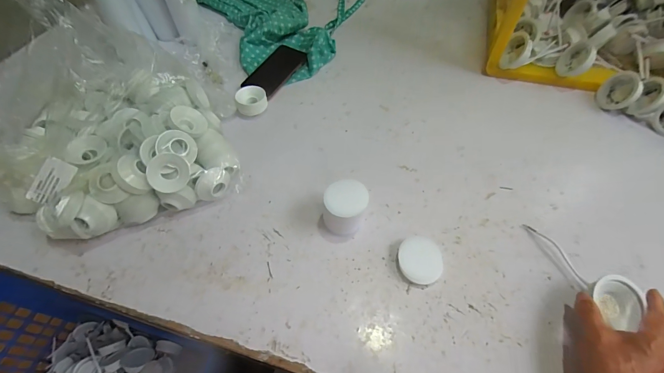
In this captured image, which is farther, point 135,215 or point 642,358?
point 135,215

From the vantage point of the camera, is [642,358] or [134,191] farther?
[134,191]

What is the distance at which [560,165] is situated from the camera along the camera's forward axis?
55.7 centimetres

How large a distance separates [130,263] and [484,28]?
90.4 centimetres

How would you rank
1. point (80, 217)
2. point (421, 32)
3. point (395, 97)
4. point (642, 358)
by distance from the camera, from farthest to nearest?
1. point (421, 32)
2. point (395, 97)
3. point (80, 217)
4. point (642, 358)

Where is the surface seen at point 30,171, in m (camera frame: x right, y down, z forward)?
(-0.433, -0.021, 0.454)

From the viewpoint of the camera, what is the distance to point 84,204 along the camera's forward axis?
0.425 metres

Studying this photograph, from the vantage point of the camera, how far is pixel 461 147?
1.898ft

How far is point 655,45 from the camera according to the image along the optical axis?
633mm

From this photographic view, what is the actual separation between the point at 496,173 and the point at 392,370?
0.362m

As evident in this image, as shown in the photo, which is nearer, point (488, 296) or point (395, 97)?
point (488, 296)

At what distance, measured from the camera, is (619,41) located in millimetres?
678

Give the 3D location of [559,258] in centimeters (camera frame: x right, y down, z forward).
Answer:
(32.4, 10.2, 45.5)

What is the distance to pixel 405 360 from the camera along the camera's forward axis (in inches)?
15.19

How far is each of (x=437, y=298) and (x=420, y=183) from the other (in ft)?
0.619

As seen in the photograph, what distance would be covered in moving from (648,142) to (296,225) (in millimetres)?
660

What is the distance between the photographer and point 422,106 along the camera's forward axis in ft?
2.107

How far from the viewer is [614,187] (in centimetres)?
52.5

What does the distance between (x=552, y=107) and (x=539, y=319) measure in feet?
1.428

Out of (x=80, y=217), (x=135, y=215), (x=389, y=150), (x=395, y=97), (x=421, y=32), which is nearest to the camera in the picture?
(x=80, y=217)

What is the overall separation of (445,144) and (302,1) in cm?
55.2

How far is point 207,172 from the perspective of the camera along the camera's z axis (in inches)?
19.05

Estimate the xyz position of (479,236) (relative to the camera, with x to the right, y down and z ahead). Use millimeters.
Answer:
(223, 76, 481)
